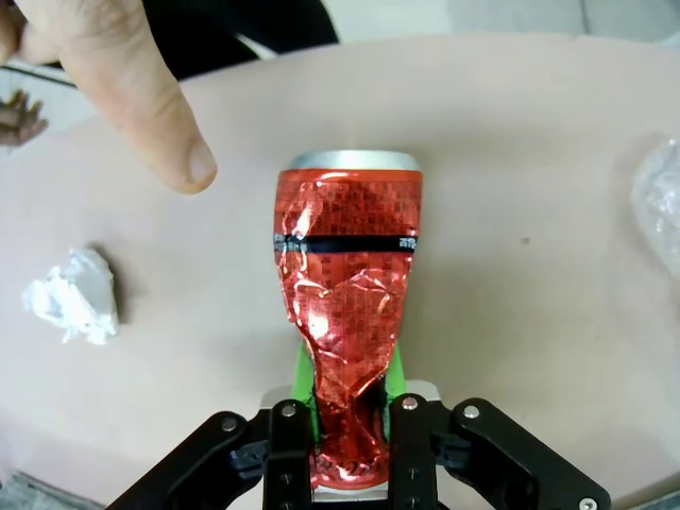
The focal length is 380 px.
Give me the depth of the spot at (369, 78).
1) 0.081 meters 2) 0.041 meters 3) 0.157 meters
3

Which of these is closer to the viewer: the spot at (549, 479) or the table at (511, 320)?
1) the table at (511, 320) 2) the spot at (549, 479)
2

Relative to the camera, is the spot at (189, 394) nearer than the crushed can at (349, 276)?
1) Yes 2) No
2

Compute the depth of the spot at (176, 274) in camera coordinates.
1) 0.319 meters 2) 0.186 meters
2

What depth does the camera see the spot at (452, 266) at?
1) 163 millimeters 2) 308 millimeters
1

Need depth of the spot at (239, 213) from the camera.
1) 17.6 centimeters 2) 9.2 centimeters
1

